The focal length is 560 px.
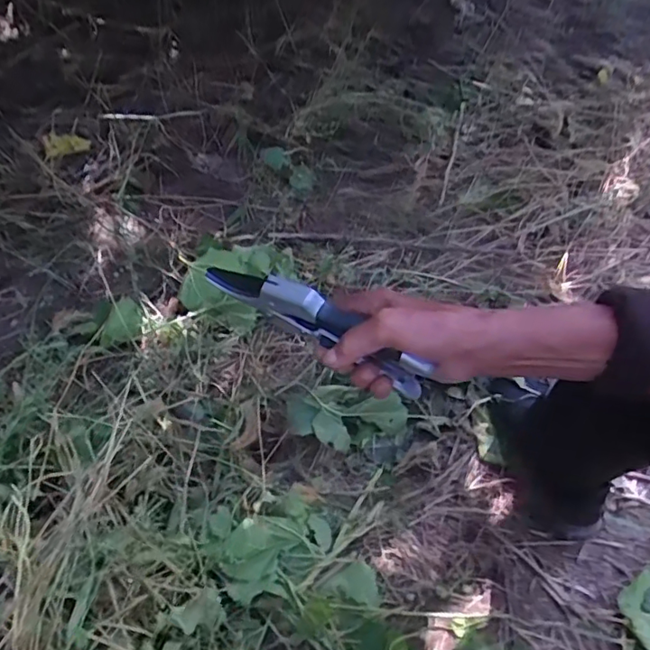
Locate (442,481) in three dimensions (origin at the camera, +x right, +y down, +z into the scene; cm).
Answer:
(16.8, 22.4, 80.8)

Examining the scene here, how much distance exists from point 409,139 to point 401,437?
0.74 metres

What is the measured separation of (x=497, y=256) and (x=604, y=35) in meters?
0.72

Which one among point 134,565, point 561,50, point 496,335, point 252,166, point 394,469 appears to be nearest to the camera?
point 496,335

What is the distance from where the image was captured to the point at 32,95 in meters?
1.40

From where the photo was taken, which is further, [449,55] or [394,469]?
[449,55]

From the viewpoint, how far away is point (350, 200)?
46.28 inches

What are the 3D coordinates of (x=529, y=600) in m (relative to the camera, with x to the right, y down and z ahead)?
(0.265, 0.357, 0.731)

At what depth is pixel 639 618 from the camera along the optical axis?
0.70 meters

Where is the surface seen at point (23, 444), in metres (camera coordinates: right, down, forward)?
(-0.393, 0.156, 0.735)

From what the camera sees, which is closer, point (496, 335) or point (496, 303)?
point (496, 335)

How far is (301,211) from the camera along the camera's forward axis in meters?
1.12

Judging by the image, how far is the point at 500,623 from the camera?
701 mm

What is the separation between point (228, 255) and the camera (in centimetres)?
104.3

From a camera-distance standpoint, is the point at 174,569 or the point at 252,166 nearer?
the point at 174,569

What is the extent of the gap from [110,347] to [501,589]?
674 millimetres

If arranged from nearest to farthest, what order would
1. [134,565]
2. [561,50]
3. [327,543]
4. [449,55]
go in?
[134,565]
[327,543]
[561,50]
[449,55]

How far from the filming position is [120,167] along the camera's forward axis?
101.0 cm

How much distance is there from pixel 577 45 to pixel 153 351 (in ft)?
4.11

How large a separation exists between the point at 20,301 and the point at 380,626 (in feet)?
2.47

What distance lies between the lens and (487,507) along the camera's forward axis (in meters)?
0.81

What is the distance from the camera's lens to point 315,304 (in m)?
0.41

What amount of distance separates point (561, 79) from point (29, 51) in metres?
1.26
